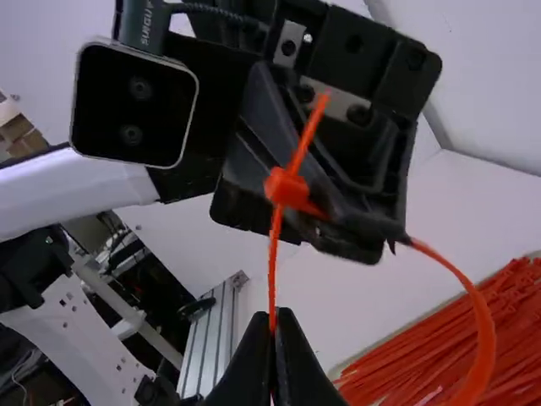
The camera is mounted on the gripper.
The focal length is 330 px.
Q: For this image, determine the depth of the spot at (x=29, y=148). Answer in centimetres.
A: About 259.5 centimetres.
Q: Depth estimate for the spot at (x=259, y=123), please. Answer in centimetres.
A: Somewhere near 10.9 centimetres.
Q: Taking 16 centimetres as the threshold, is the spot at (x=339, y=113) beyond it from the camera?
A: Nope.
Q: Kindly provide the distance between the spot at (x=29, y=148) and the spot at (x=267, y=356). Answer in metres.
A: I'd say 3.210 metres.
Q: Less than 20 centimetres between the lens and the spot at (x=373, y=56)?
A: Yep.
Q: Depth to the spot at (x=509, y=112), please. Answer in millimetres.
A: Roughly 576 millimetres from the viewpoint.
